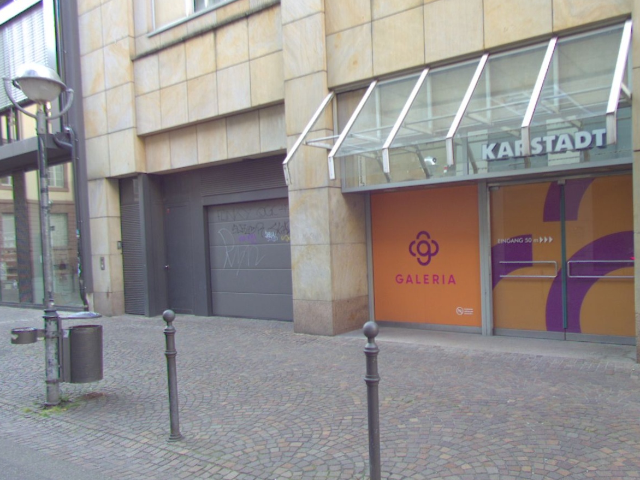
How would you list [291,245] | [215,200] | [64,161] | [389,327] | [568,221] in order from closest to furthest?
[568,221] < [389,327] < [291,245] < [215,200] < [64,161]

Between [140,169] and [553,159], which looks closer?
[553,159]

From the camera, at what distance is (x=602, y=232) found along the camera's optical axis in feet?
23.2

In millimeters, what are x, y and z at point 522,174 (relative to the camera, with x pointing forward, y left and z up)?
(7601, -2877, 902)

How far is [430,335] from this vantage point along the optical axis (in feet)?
28.1

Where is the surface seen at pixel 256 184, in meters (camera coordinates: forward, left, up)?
(10.58, 1.20, 1.03)

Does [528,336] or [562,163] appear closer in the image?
[562,163]

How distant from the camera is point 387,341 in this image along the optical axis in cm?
819

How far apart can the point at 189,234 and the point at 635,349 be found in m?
8.73

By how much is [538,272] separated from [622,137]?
224cm

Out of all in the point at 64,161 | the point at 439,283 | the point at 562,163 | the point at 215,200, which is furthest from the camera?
the point at 64,161

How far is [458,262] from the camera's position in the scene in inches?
330

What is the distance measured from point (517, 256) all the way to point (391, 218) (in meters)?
2.21

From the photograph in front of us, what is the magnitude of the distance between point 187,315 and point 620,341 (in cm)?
855

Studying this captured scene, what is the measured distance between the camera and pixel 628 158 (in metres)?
6.26

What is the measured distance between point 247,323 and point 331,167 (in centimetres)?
439

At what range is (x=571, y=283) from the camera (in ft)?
23.9

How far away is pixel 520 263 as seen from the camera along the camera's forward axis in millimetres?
7784

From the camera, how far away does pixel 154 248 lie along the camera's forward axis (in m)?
12.3

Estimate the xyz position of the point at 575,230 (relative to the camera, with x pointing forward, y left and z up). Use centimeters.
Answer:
(729, -351, 13)

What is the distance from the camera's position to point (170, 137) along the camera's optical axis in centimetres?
1161

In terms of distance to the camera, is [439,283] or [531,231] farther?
[439,283]

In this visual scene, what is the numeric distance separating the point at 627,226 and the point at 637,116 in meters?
1.60
